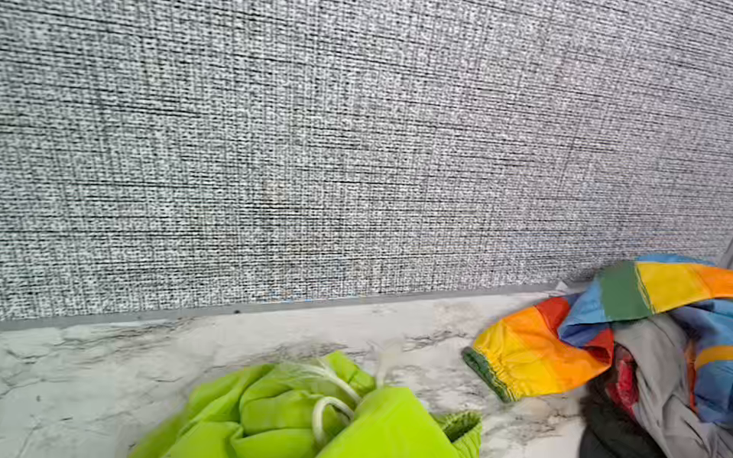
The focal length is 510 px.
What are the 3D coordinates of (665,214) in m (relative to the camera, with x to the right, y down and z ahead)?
(0.464, -0.024, 0.728)

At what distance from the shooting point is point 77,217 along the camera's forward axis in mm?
540

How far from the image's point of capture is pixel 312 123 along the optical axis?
54.8 centimetres

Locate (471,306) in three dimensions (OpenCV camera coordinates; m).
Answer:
(0.134, 0.092, 0.618)

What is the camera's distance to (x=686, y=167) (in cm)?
69.1

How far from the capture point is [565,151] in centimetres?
63.0

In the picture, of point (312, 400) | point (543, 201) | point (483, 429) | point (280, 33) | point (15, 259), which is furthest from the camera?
point (543, 201)

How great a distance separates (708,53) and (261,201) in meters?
0.570

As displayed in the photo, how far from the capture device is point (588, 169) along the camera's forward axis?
652mm

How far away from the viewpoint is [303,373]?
1.151 feet

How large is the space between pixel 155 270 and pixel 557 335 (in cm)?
43.0

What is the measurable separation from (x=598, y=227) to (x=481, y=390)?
0.338 meters

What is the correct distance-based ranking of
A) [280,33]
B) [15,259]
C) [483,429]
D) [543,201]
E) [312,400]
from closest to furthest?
[312,400], [483,429], [280,33], [15,259], [543,201]

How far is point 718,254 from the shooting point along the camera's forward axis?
0.805 metres

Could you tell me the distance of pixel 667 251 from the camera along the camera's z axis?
0.768 m

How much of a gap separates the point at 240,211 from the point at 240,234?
25mm

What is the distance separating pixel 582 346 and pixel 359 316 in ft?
0.824

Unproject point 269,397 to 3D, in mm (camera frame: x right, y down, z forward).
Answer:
(-63, 110, 360)

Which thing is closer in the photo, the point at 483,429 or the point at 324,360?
the point at 324,360

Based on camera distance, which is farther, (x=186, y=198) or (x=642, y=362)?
(x=186, y=198)

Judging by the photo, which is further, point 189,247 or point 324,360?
point 189,247

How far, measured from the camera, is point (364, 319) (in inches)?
22.67

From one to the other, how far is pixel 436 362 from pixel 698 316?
28.0cm
